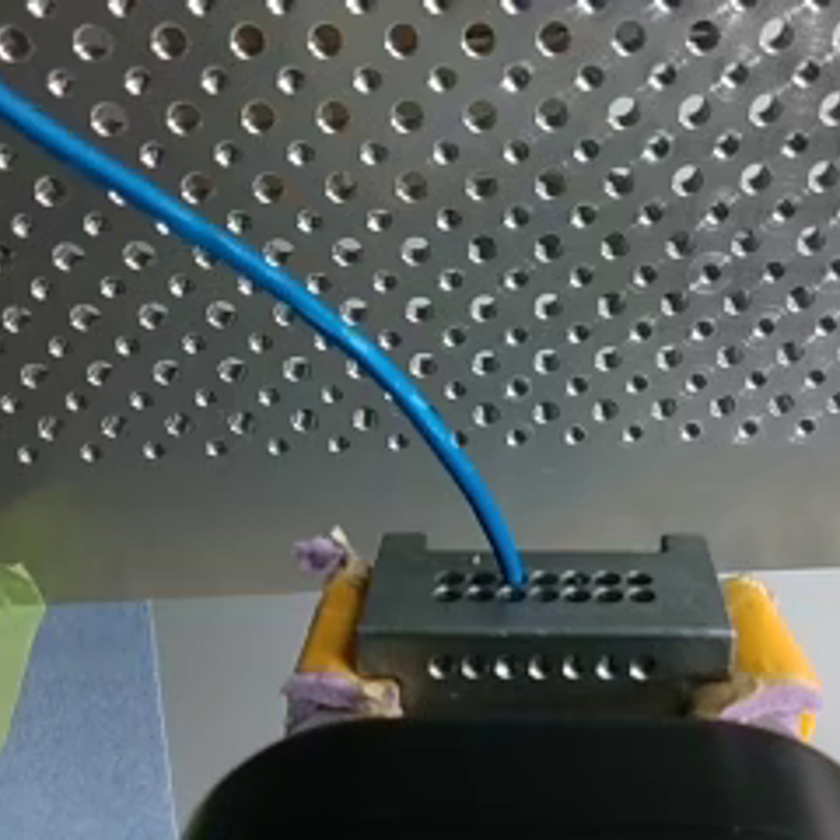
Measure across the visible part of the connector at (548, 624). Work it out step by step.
True size ~ 4.4 cm
Opposite edges: (355, 624), (729, 624)
Size in the image = 729 - 355 = 374 px
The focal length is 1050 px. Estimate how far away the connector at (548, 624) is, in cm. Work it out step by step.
Distance from the camera = focal length * true size / size in the image = 1050 * 4.4 / 374 = 12.4 cm
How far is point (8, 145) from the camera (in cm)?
28.8
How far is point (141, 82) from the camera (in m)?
0.28
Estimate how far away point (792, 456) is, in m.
0.37
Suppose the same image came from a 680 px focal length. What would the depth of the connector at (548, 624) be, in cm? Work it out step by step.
Distance from the camera = focal length * true size / size in the image = 680 * 4.4 / 374 = 8.0 cm
